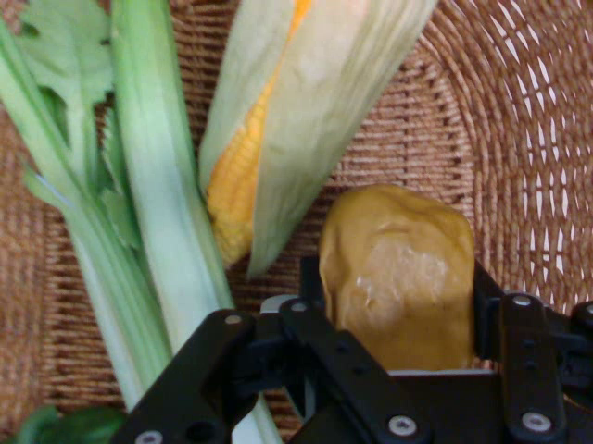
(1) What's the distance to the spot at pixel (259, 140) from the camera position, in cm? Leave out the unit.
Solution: 17.2
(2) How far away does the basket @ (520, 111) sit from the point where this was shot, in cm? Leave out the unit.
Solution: 21.3
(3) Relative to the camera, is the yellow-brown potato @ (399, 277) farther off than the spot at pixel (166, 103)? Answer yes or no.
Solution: no
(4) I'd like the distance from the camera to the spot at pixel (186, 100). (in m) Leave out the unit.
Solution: 0.236
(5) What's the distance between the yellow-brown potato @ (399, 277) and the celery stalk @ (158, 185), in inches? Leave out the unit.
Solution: 3.4
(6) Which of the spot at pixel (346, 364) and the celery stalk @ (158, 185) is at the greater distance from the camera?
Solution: celery stalk @ (158, 185)
